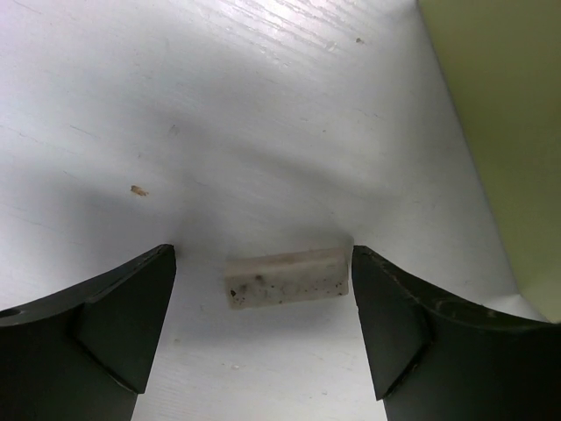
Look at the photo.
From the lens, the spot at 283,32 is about twelve centimetres away.
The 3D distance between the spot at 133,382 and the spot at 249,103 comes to ten centimetres.
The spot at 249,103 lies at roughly thirteen centimetres from the camera.
